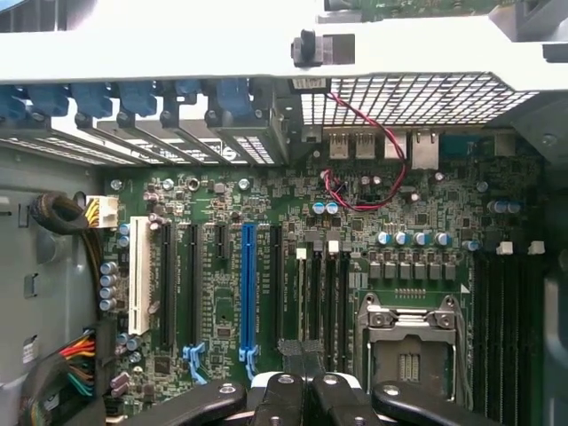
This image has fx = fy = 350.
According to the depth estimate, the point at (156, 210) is 0.268 meters from the camera.
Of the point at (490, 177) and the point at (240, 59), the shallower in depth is the point at (240, 59).
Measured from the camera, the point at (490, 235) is 0.244 meters away.
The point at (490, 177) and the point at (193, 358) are 0.250 meters apart.
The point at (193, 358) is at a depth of 0.250 meters.
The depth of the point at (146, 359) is 0.268 meters.
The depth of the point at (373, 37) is 0.107 meters.
